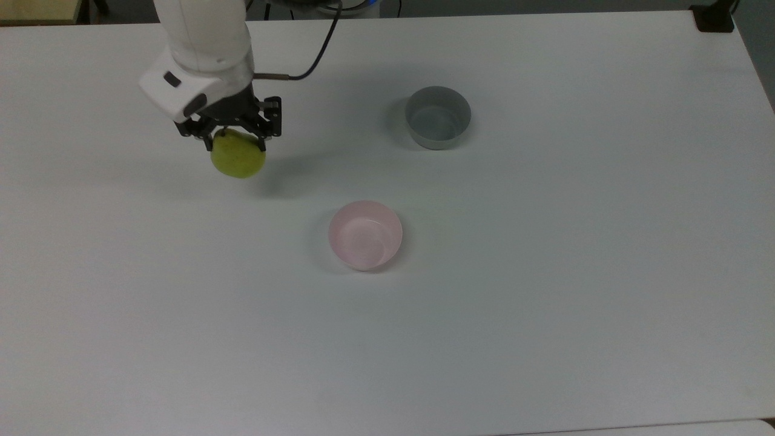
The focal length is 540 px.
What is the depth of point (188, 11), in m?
0.51
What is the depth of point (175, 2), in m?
0.50
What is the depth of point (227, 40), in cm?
55.9
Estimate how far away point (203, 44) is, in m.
0.55
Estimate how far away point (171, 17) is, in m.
0.52
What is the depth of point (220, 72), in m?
0.59
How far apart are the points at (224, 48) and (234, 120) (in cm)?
15.5
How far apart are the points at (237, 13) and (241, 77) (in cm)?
9.0
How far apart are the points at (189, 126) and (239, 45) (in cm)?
20.7
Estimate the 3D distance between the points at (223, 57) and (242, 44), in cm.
2.6
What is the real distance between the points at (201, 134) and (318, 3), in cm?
26.5
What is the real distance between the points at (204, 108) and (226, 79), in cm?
7.5
